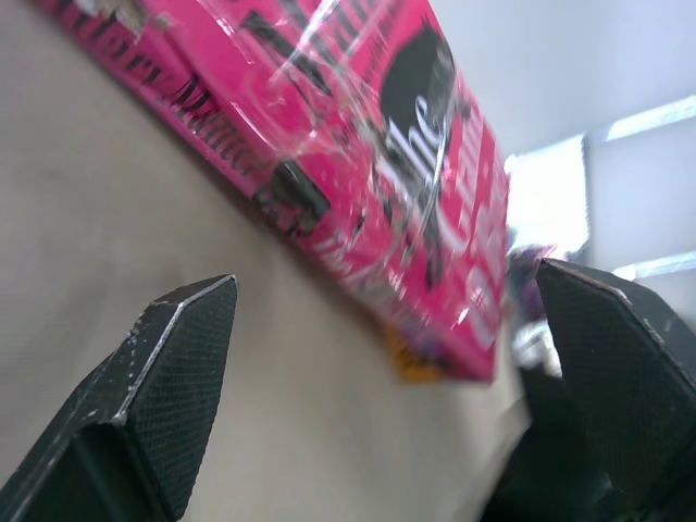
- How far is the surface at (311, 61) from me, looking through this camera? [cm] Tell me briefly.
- Close to 11.8 centimetres.
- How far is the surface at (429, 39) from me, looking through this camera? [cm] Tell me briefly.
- Close to 19.1 centimetres.
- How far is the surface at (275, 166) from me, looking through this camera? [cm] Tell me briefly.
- Close to 11.0 centimetres.
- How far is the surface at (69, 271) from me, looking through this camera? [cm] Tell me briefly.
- Close to 8.4 centimetres.
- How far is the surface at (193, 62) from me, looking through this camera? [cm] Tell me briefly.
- Close to 9.5 centimetres.
